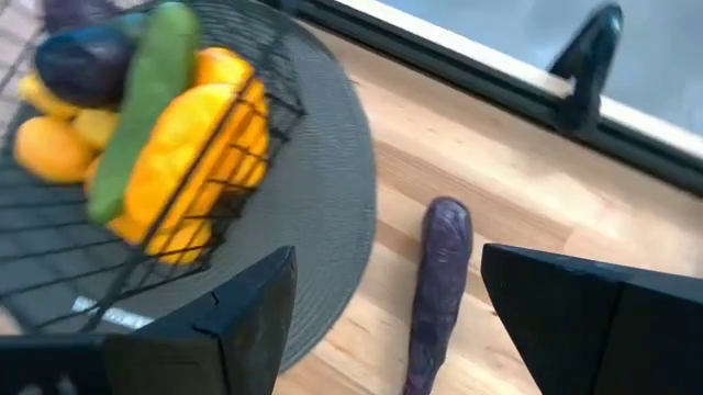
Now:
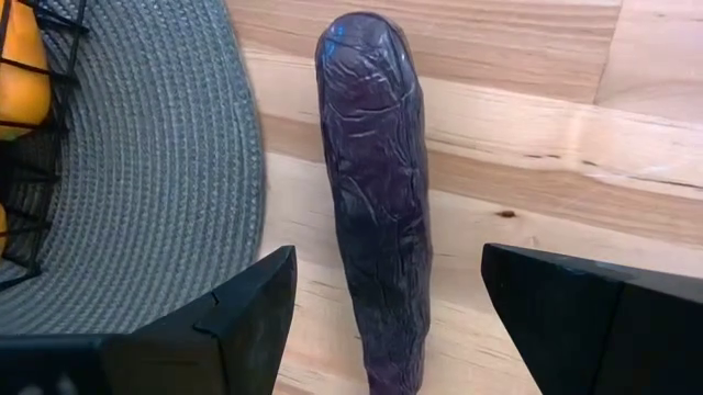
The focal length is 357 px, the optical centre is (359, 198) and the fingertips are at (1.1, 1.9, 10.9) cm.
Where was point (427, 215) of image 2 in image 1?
[463, 306]
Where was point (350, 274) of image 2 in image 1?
[414, 322]
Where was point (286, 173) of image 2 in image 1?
[383, 257]
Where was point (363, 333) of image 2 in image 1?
[411, 355]
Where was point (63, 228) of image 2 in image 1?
[231, 244]
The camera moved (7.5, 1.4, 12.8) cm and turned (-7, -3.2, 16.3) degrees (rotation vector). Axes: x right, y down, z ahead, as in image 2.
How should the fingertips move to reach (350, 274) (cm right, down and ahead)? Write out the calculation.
Match in image 1: (414, 322)
Lens distortion: small
Without the rotation = (414, 322) rotated by (7, 3.2, -16.3) degrees = (458, 254)
Shift in x = 458 − 350 = 108 px
Pixels from centre = 458 − 359 = 99 px
Depth = (focal length × move right − pixels from centre × move ahead) / shift = (357 × 7.5 − 99 × 12.8) / 108 = (2677.5 − 1267.2) / 108 = 1410.3 / 108 = 13.1 cm
Right of the camera = (x − centre x) × depth / focal length = (350 − 359) × 13.1 / 357 = -0.3 cm
Down from the camera = (y − centre y) × depth / focal length = (274 − 198) × 13.1 / 357 = 2.8 cm
Offset = (right, down, depth) − fingertips = (-0.3, 2.8, 13.1) − (1.1, 1.9, 10.9) = (-1.4, 0.9, 2.2) cm
Between the fingers? no
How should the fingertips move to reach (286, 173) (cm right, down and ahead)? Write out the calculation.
Match in image 1: (383, 257)
Lens distortion: small
Without the rotation = (383, 257) rotated by (7, 3.2, -16.3) degrees = (412, 202)
Shift in x = 412 − 286 = 126 px
Pixels from centre = 412 − 359 = 53 px
Depth = (focal length × move right − pixels from centre × move ahead) / shift = (357 × 7.5 − 53 × 12.8) / 126 = (2677.5 − 678.4) / 126 = 1999.1 / 126 = 15.9 cm
Right of the camera = (x − centre x) × depth / focal length = (286 − 359) × 15.9 / 357 = -3.3 cm
Down from the camera = (y − centre y) × depth / focal length = (173 − 198) × 15.9 / 357 = -1.1 cm
Offset = (right, down, depth) − fingertips = (-3.3, -1.1, 15.9) − (1.1, 1.9, 10.9) = (-4.4, -3.0, 5.0) cm
Between the fingers? no
